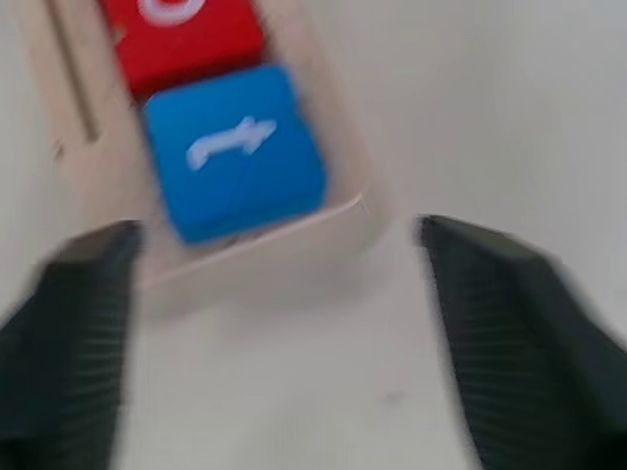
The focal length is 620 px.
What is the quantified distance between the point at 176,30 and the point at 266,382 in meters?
0.078

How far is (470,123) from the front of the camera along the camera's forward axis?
0.519 ft

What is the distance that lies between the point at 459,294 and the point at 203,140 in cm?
5.4

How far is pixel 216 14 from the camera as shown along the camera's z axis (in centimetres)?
12.4

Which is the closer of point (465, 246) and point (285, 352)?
point (465, 246)

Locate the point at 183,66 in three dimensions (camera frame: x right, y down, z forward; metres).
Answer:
(-0.026, -0.034, 0.121)

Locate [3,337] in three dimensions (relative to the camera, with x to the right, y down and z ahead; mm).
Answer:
(-36, 12, 70)

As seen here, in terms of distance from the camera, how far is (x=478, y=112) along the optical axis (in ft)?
0.523

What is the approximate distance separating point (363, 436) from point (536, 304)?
0.074m

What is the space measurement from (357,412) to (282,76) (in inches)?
2.89

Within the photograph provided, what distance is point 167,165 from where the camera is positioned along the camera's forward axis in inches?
4.44

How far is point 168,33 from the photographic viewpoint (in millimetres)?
122

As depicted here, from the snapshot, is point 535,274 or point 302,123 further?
point 302,123

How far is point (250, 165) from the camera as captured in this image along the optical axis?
11.4 centimetres

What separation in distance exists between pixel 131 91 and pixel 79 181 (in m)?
0.021

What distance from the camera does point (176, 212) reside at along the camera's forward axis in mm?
111

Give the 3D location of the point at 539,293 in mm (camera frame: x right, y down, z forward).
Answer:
(26, 7, 75)

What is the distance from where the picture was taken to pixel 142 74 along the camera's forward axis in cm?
12.0

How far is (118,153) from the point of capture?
0.398 feet

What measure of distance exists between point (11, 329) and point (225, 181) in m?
0.051
